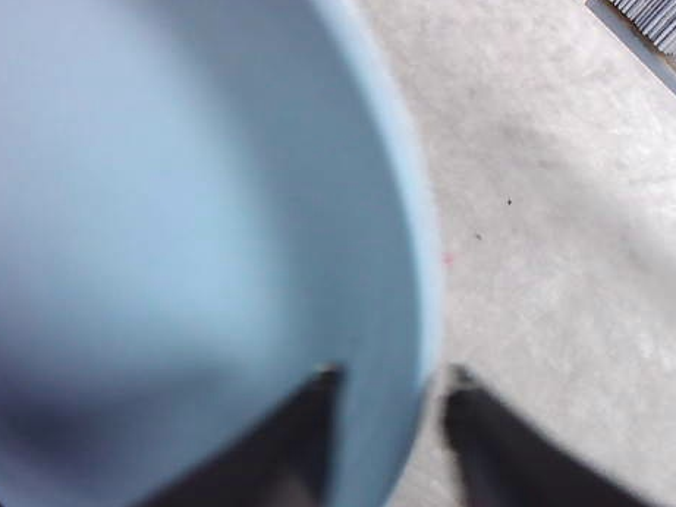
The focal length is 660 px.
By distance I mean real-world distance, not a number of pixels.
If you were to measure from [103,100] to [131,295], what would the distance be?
5.1 cm

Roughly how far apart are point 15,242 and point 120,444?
58 millimetres

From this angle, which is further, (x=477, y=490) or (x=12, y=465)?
(x=12, y=465)

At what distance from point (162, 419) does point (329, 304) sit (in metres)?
0.051

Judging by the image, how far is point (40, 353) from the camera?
185mm

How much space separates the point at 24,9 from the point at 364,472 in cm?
14.0

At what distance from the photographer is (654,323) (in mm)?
452

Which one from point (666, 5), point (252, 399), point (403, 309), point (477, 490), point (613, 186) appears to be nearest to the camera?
point (477, 490)

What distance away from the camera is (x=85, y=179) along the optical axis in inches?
7.17

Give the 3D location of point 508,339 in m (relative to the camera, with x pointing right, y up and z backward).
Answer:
(0.098, -0.049, -0.376)

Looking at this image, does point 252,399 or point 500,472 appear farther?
point 252,399

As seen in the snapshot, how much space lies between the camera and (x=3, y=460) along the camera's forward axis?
16.5 cm

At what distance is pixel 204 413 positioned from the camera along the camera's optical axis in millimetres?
163

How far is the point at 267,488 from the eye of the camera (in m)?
0.086

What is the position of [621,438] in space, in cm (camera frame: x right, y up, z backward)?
(16.3, -10.7, -37.3)

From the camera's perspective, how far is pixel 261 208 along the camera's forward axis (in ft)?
0.538

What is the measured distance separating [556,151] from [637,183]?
9.0 cm

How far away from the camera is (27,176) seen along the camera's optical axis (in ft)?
0.600

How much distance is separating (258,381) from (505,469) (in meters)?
0.087

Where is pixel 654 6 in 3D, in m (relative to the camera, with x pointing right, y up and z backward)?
(1.463, 1.145, -2.985)

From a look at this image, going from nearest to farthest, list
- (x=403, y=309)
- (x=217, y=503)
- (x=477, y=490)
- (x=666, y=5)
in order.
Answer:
(x=217, y=503) → (x=477, y=490) → (x=403, y=309) → (x=666, y=5)

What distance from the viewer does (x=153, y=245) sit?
0.180 meters

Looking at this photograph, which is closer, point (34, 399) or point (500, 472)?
point (500, 472)
